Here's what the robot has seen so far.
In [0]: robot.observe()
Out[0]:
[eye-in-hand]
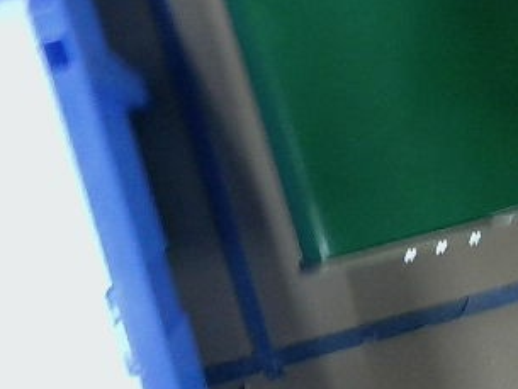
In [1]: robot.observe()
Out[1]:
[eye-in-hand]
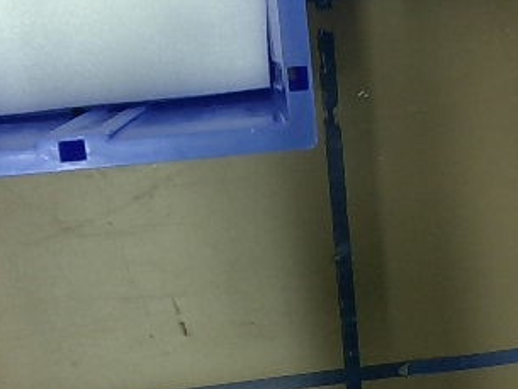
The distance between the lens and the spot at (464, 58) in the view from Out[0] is 311 mm.
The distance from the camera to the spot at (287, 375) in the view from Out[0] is 391 mm.
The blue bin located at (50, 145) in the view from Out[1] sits 323 mm from the camera.
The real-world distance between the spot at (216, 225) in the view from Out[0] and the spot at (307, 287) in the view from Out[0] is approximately 55 mm.
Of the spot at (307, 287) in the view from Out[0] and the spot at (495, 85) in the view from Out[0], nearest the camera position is the spot at (495, 85) in the view from Out[0].
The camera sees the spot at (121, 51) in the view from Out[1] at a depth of 416 mm.
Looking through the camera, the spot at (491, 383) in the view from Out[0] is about 386 mm away.
